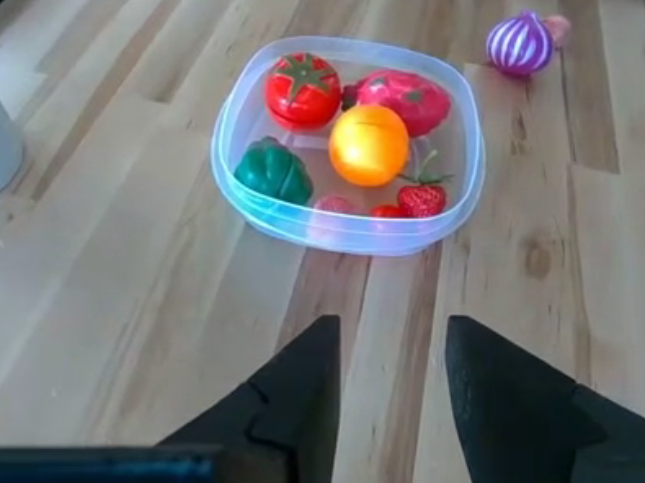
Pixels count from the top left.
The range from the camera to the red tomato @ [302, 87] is 35.5 cm.
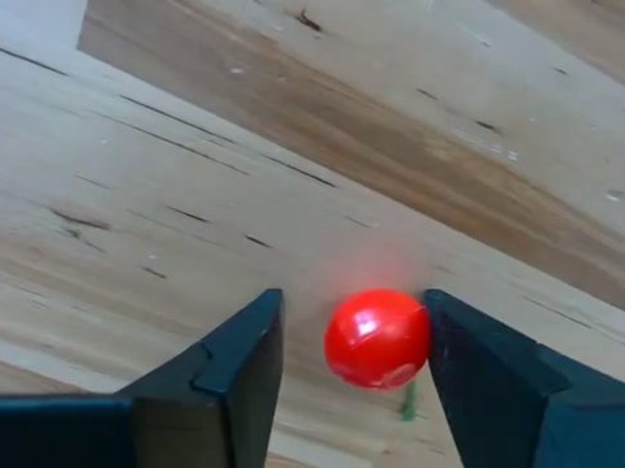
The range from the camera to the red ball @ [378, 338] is 9.0 cm.
